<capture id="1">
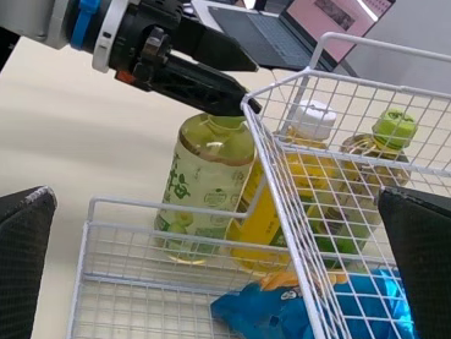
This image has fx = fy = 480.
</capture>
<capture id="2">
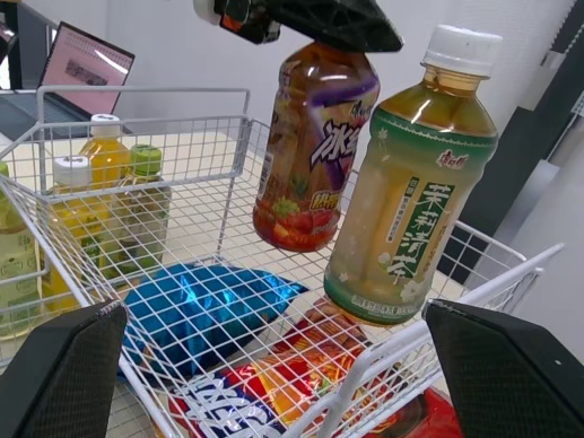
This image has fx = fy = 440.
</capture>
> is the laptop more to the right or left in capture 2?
left
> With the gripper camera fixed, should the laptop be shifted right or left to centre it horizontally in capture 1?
left
